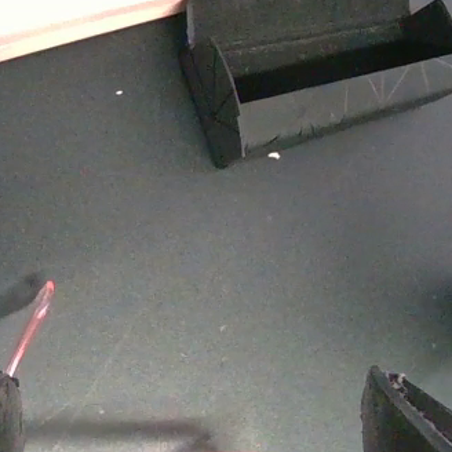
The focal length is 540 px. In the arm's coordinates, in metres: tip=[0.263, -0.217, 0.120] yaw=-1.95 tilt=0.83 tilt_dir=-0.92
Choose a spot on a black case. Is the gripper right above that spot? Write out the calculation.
Black case: at (307, 44)
Where the gripper would land: (39, 372)
Error right in the picture ≈ 0.122 m
Error up in the picture ≈ 0.161 m
Picture right, in the arm's axes = (cos(yaw), sin(yaw)) = (cos(-1.95), sin(-1.95)) = (-0.370, -0.929)
Picture up, in the arm's axes = (-sin(yaw), cos(yaw)) = (0.929, -0.370)
Move = error right * picture right + error up * picture up = 0.122 * (-0.370, -0.929) + 0.161 * (0.929, -0.370) = (0.104, -0.173) m
Goal = tip + move = (0.263, -0.217) + (0.104, -0.173) = (0.367, -0.390) m
Distance to move = sqrt(0.104^2 + (-0.173)^2) = 0.202 m
Lined up (within 0.02 m)? 0.202 >= 0.02, so no
